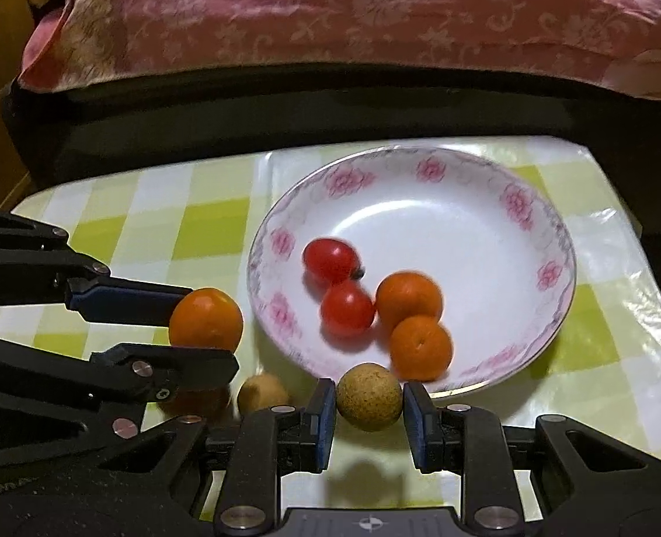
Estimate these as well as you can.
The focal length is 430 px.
Prompt: Can you see whether the spot at (91, 175) or the spot at (463, 71) is farther from the camera?
(a) the spot at (91, 175)
(b) the spot at (463, 71)
Response: (a)

Prompt: What depth would a depth sensor at the camera report for the spot at (34, 135)?
(a) 176cm
(b) 82cm
(c) 38cm
Response: (c)

Prompt: Which is further into the scene, the spot at (254, 450) or the spot at (198, 223)?
(a) the spot at (198, 223)
(b) the spot at (254, 450)
Response: (a)

Prompt: Roughly how far is the spot at (91, 175) from the spot at (198, 223) in the actual scene?
(a) 40cm
(b) 28cm
(c) 20cm
Response: (c)

Prompt: Estimate the distance that separates the spot at (254, 450) and the spot at (108, 224).
(a) 116cm
(b) 17cm
(c) 32cm
(d) 61cm
Response: (c)

Prompt: If you measured straight from the spot at (34, 135) to the spot at (322, 160) with a ruler, what would you get?
(a) 23cm
(b) 33cm
Response: (b)

